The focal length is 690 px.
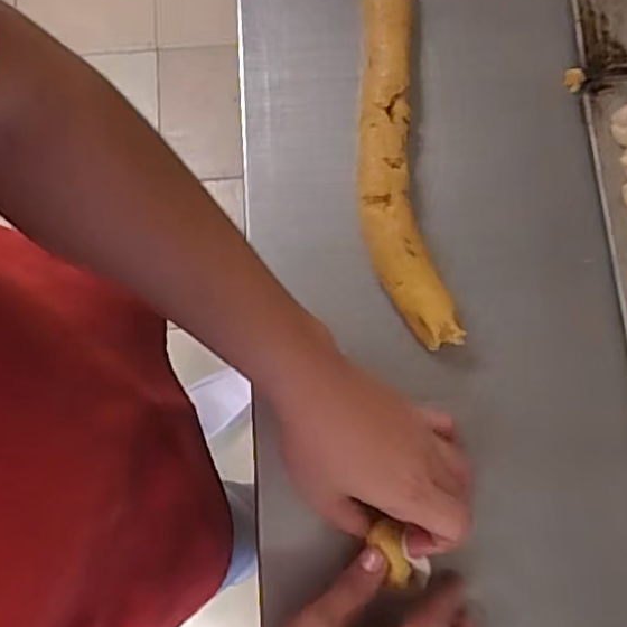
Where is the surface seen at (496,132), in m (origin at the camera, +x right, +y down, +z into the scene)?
(0.146, -0.146, 0.537)

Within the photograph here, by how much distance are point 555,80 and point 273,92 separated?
22.7 cm

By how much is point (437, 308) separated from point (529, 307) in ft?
0.292

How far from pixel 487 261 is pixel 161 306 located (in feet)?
0.865

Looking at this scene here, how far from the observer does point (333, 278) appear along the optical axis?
527mm

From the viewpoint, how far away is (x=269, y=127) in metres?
0.553

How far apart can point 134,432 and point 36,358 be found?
101 millimetres

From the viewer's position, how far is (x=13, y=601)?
317mm

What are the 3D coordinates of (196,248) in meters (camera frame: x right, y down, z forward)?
(-0.062, -0.037, 0.372)

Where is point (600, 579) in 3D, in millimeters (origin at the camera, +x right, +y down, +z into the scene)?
(201, 182, 495)

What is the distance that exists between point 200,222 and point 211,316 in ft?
0.178

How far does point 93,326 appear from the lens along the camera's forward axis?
0.505 meters

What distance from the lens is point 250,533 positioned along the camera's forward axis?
2.642 ft

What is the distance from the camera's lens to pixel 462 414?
513 millimetres

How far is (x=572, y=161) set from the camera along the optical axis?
0.528m

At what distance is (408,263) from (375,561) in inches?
7.76

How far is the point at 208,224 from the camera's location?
37.5 cm

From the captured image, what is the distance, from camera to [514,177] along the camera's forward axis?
53.1cm
